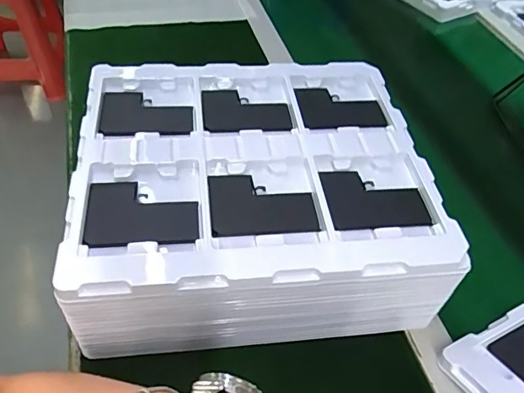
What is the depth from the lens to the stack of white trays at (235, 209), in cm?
47.4
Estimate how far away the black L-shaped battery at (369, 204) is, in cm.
41.7
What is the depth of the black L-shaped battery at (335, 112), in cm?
50.6
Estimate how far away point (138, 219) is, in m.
0.387
